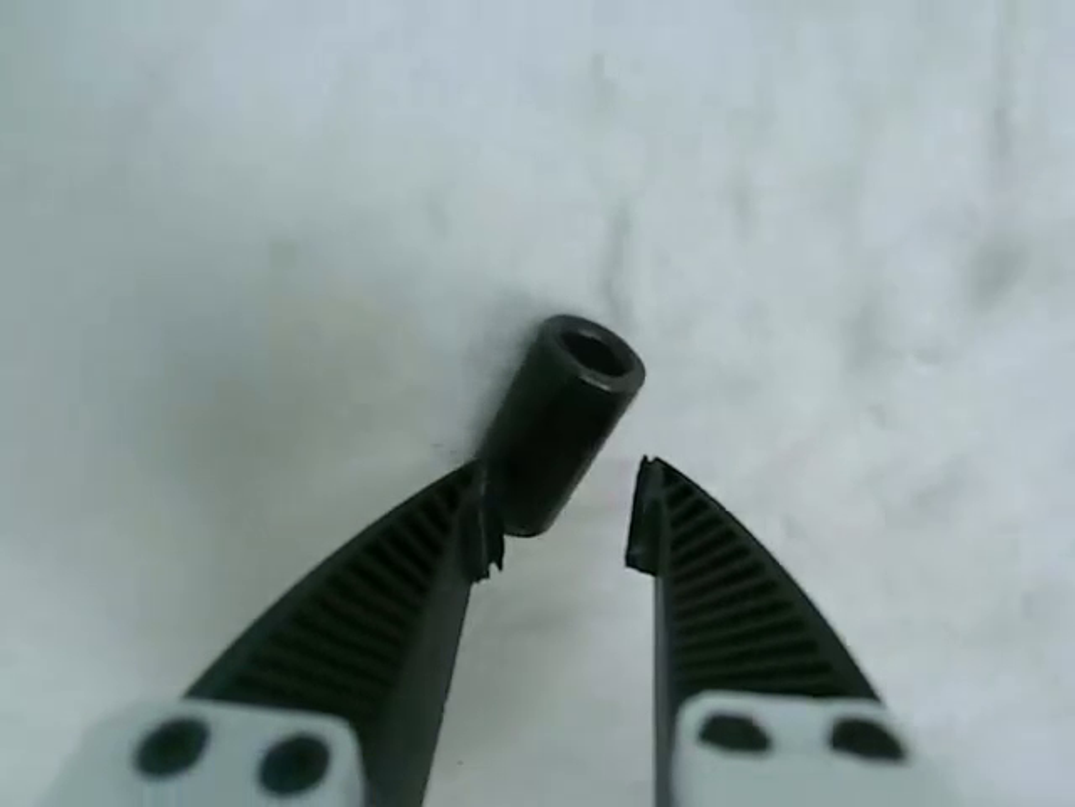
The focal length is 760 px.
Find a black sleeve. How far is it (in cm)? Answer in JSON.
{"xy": [558, 419], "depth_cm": 11.8}
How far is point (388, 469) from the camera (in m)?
0.129
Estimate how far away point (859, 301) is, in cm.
12.5
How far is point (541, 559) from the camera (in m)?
0.140
